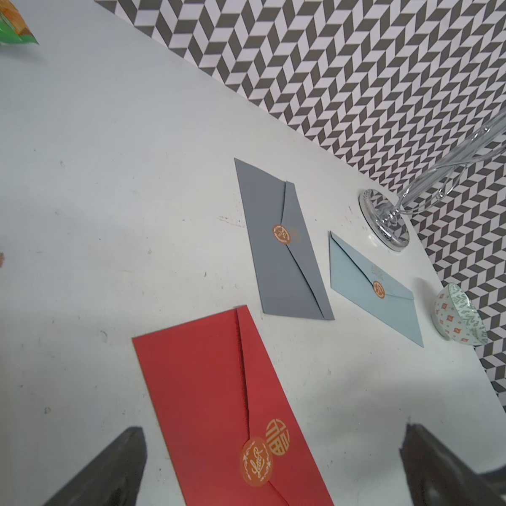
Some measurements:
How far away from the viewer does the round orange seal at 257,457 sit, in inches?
About 8.9 inches.

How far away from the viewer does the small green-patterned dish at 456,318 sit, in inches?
About 19.8 inches.

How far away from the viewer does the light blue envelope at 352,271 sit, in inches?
About 17.9 inches.

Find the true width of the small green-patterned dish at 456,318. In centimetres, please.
Approximately 8.4 centimetres.

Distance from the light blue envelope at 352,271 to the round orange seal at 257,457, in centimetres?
30.8 centimetres

